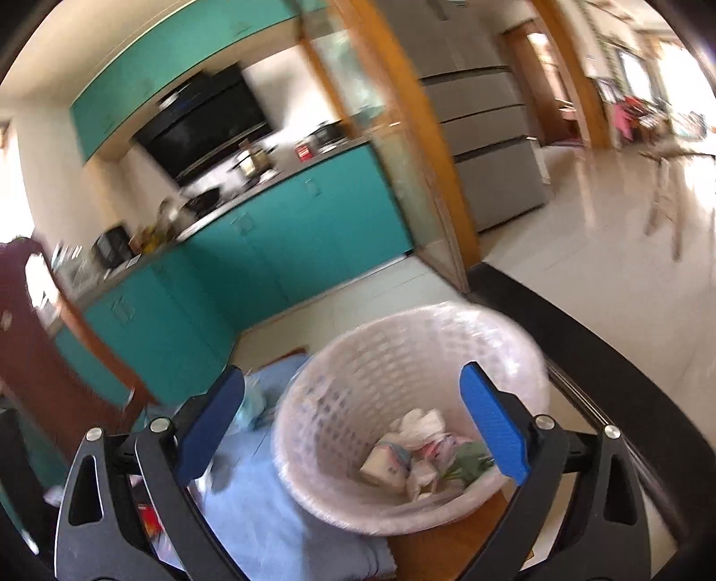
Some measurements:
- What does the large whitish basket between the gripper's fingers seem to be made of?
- Plastic
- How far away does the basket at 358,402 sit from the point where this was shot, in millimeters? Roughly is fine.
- Roughly 376 mm
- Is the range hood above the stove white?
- No, it's black
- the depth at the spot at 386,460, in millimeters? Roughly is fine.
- Roughly 328 mm
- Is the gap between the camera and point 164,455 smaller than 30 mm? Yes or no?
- No
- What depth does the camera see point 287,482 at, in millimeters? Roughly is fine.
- Roughly 198 mm
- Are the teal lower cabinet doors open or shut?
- Shut
